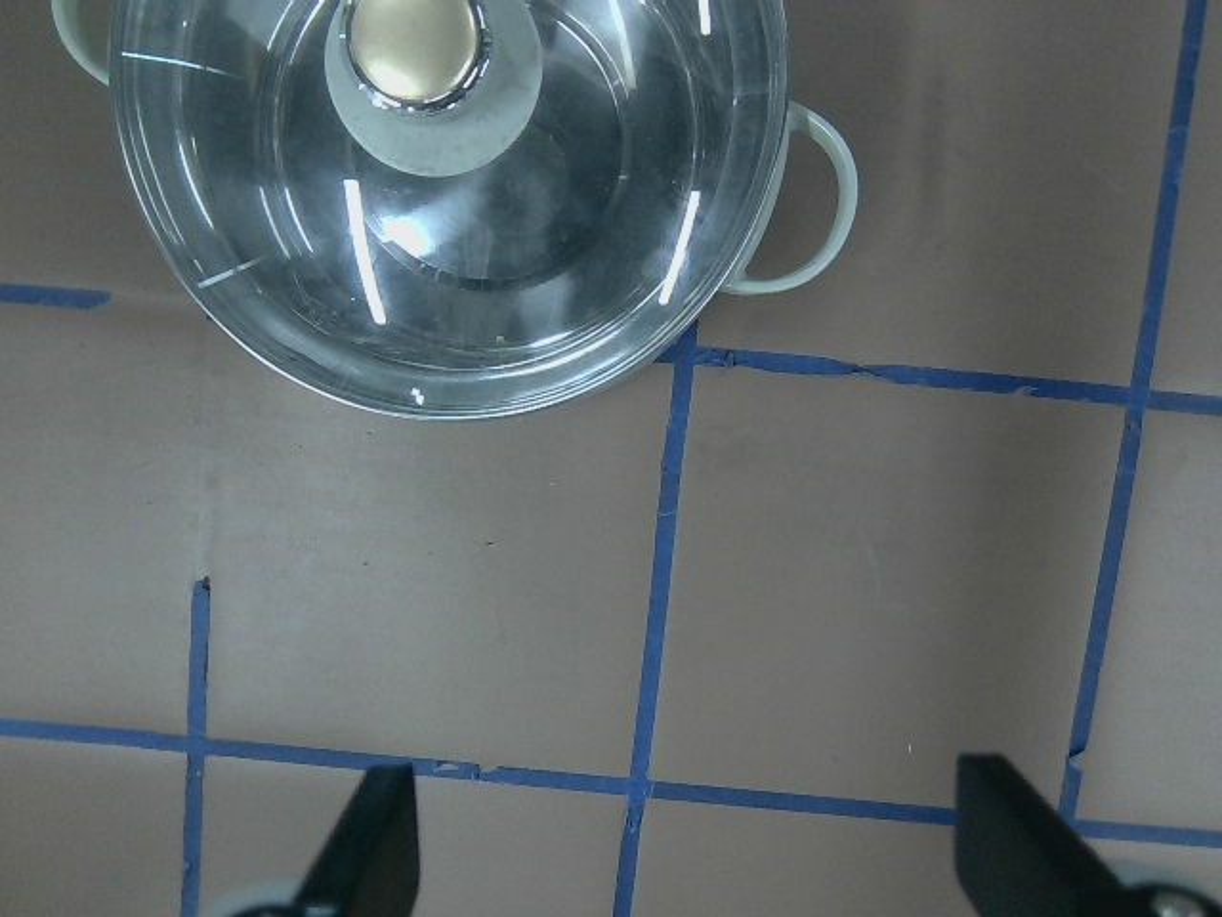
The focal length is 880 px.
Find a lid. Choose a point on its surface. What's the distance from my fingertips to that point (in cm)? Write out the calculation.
Where the fingertips would meet: pixel (682, 784), depth ≈ 16.0 cm
Lid: pixel (451, 209), depth ≈ 41.9 cm
Ahead = object depth − fingertip depth = 41.9 − 16.0 = 25.9 cm
Right of the fingertips ≈ -9.2 cm
Down from the fingertips ≈ -17.6 cm
Straight-line distance = √(ahead² + right² + down²) = √(25.9² + (-9.2)² + (-17.6)²) = 32.6 cm
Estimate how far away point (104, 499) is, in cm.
46.9
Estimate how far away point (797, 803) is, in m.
0.486
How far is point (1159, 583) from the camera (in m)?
0.470
